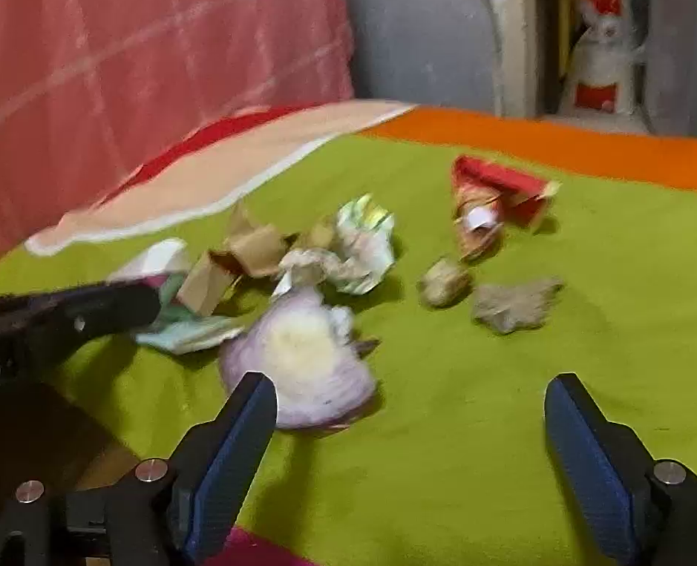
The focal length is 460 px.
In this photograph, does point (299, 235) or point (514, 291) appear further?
point (299, 235)

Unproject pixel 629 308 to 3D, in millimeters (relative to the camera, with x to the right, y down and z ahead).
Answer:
(101, 11, 143)

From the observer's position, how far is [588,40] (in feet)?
3.793

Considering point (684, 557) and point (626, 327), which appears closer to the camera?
point (684, 557)

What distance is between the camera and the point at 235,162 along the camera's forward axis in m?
0.276

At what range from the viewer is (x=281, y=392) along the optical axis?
0.479 feet

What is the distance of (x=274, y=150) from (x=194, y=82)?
0.168m

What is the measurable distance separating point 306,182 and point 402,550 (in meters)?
0.195

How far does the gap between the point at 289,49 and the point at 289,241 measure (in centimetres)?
36.6

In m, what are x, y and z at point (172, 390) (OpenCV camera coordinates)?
(-0.065, 0.040, 0.156)

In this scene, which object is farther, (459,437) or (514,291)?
(514,291)

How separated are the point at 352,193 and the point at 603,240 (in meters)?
0.126

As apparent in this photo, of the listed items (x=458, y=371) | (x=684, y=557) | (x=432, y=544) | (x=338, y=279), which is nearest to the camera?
(x=684, y=557)

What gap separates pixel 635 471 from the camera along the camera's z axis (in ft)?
0.221

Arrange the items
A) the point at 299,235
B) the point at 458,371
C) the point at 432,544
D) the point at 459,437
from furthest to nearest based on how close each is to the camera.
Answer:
the point at 299,235, the point at 458,371, the point at 459,437, the point at 432,544

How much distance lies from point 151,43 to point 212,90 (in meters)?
0.086

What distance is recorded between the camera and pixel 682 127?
797mm

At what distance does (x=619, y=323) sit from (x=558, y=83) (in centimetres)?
143.7

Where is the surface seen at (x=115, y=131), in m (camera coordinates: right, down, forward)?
(-0.190, -0.116, 0.317)

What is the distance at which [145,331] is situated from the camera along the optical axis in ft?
0.567

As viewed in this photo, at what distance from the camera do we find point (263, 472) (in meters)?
0.131

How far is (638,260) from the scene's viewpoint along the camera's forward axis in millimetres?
159

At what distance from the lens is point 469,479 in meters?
0.116
